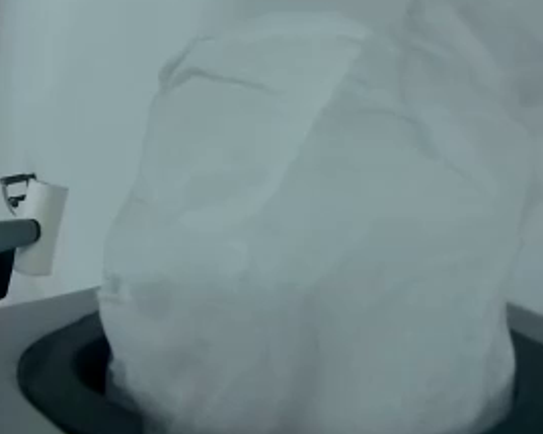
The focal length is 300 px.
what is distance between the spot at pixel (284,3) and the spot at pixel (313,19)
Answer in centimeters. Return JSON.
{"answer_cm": 5.7}
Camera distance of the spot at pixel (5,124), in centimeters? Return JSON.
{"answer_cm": 114.9}
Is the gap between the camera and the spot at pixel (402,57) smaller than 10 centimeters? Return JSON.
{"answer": false}
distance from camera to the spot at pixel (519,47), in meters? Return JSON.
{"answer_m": 0.145}
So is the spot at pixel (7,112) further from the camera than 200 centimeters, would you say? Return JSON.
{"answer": false}
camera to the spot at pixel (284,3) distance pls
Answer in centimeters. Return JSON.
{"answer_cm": 24.3}
